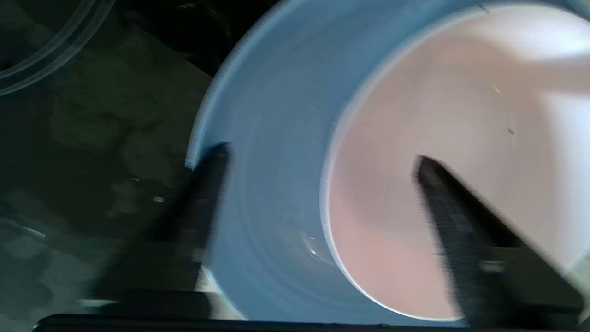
Question: Estimate the distance from the camera to the spot at <77, 257>. (in inches) Leave out the unit.
Answer: 6.3

Question: Estimate the distance from the camera to the spot at <49, 94>. (in inches) Leave out the unit.
Answer: 5.5

Question: Estimate the distance from the camera to the spot at <91, 208>. (in inches) Leave out the unit.
Answer: 6.1

Question: Estimate the distance from the camera to the spot at <67, 203>. (in inches) Leave out the unit.
Answer: 6.0

